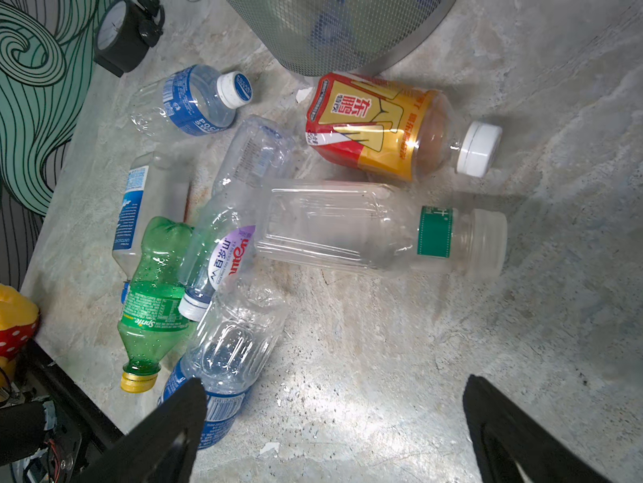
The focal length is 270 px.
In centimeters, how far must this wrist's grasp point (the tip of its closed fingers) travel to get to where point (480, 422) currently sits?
4.8

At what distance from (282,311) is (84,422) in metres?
0.348

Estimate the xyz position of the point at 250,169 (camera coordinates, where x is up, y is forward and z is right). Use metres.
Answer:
(0.059, 0.239, -0.061)

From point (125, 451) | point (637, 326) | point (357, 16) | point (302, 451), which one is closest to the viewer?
point (125, 451)

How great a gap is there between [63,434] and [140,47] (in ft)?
1.800

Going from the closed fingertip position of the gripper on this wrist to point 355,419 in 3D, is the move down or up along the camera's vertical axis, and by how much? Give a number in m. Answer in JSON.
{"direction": "down", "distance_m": 0.076}

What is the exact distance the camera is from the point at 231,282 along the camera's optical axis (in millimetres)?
222

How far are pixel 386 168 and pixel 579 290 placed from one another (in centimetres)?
13.6

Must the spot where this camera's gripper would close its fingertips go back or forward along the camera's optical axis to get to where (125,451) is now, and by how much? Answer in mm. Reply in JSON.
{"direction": "back", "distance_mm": 29}

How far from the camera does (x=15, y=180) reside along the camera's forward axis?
0.552m

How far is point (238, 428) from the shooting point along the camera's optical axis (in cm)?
25.6

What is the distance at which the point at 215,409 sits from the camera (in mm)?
210

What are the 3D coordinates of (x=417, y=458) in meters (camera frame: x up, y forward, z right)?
(-0.137, 0.182, 0.065)

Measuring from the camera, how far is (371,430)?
19.9 centimetres

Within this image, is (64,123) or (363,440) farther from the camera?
(64,123)

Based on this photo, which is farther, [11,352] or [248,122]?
[11,352]

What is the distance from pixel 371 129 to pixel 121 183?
1.425 feet

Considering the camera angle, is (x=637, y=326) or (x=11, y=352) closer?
(x=637, y=326)

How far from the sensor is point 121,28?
1.464ft

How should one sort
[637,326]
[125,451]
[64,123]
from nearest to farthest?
[125,451] → [637,326] → [64,123]

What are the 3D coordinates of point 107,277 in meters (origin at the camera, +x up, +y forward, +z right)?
(-0.049, 0.409, -0.310)

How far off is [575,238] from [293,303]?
21.0 cm

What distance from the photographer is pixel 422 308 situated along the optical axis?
19.6 cm

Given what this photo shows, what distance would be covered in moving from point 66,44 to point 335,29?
68.8 centimetres

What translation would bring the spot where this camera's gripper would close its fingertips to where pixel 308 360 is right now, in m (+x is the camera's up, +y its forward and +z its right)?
(-0.045, 0.138, -0.013)

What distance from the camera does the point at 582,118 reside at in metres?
0.168

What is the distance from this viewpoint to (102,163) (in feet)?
1.584
